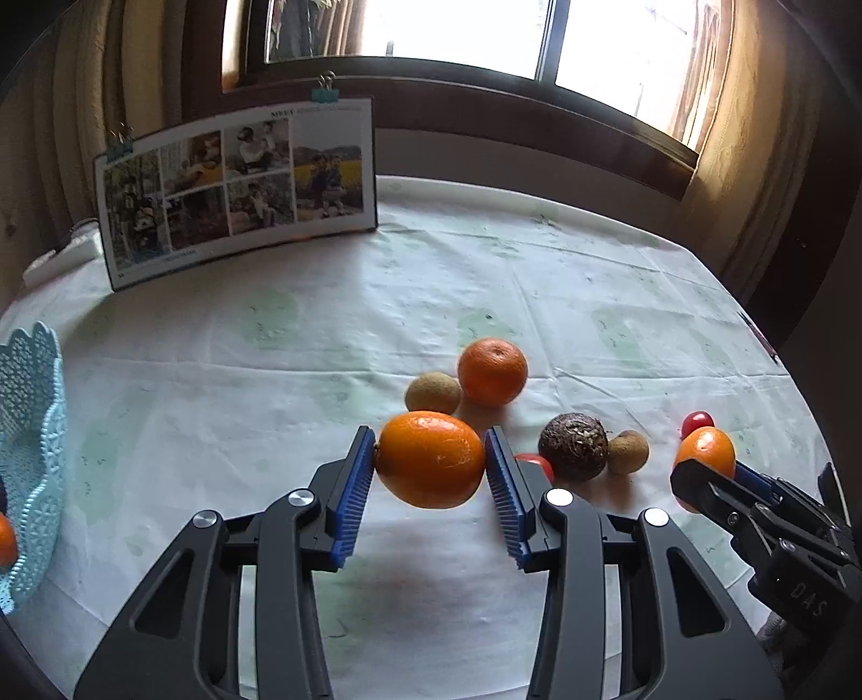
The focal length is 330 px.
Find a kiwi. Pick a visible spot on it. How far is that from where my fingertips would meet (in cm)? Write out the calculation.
Where the fingertips would meet: at (427, 439), depth ≈ 13.1 cm
Kiwi: at (432, 393), depth ≈ 16.3 cm
Ahead = object depth - fingertip depth = 16.3 - 13.1 = 3.2 cm
Right of the fingertips ≈ 0.3 cm
Down from the fingertips ≈ -1.5 cm
Distance = √(ahead² + right² + down²) = √(3.2² + 0.3² + (-1.5)²) = 3.5 cm
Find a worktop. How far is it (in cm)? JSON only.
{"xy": [270, 350], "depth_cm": 19.2}
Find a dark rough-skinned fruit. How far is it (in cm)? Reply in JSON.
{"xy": [574, 447], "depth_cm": 14.8}
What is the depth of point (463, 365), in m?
0.176
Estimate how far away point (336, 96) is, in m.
0.234
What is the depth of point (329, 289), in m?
0.240
